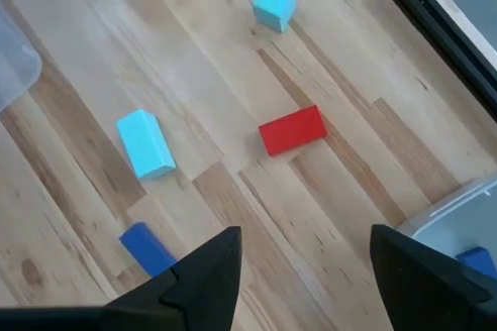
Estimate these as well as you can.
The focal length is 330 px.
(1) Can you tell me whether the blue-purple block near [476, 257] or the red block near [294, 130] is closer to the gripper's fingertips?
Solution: the red block
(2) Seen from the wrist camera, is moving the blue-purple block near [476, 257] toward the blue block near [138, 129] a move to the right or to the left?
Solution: left
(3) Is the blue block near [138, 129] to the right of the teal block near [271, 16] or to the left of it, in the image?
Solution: left
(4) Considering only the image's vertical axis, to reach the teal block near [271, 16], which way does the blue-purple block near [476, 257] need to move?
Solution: up
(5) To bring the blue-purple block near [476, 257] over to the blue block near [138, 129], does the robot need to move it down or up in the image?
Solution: up
